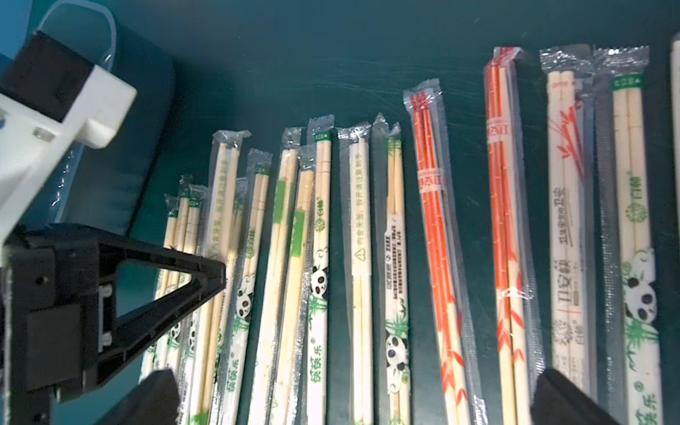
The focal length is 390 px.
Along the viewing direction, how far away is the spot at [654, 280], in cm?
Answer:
roughly 16.2cm
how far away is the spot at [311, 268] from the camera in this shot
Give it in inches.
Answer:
roughly 9.9in
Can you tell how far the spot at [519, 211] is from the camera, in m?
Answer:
roughly 0.190m
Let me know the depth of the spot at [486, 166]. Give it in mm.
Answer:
roughly 202mm
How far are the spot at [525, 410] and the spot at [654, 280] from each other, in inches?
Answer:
roughly 3.0in
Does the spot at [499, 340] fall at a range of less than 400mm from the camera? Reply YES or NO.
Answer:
YES
